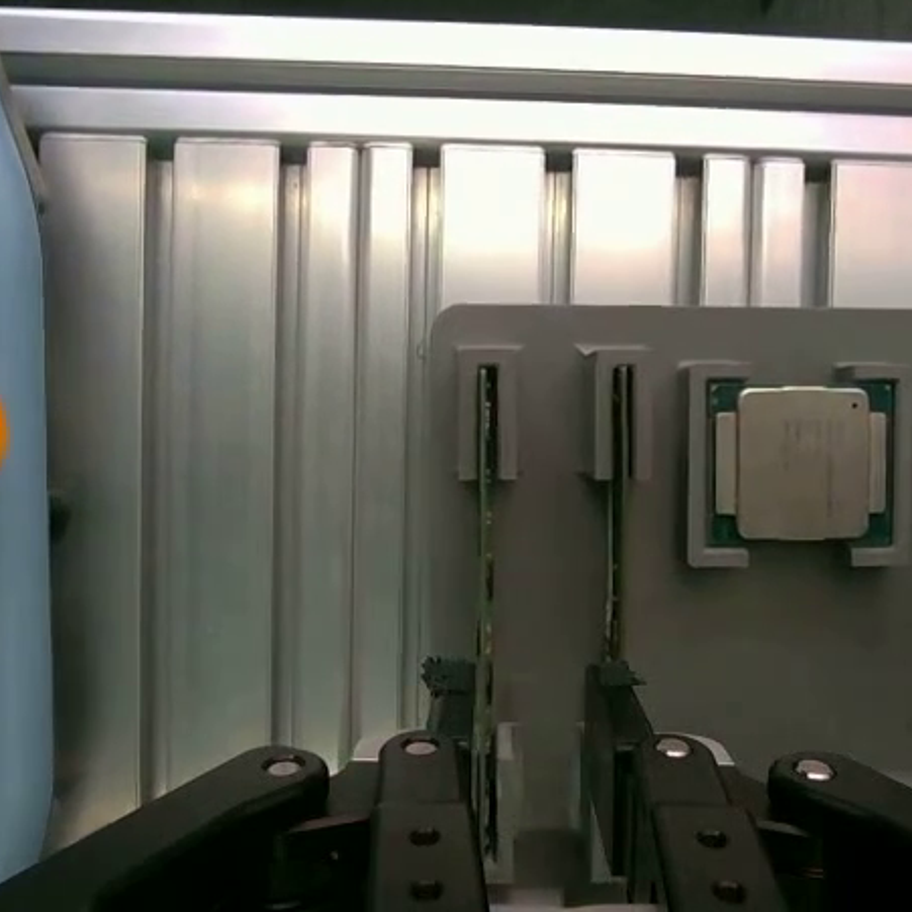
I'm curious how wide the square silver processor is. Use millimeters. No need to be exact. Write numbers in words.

thirty-nine millimetres

